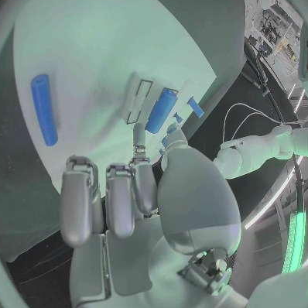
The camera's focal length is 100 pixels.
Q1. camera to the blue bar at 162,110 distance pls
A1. Approximately 141 mm.

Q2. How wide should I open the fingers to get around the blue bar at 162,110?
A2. It's about 21 mm across.

